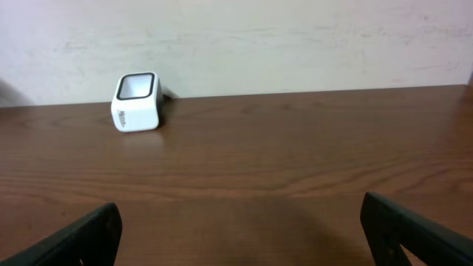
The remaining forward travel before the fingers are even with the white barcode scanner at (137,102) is 37.3 centimetres.
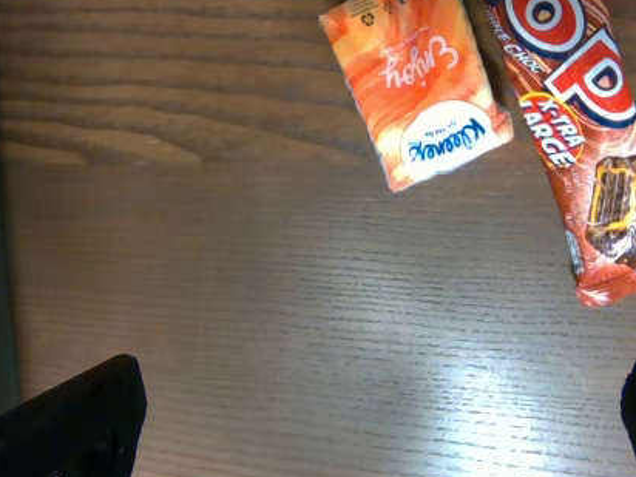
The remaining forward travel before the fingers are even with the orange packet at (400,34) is 12.1 centimetres.
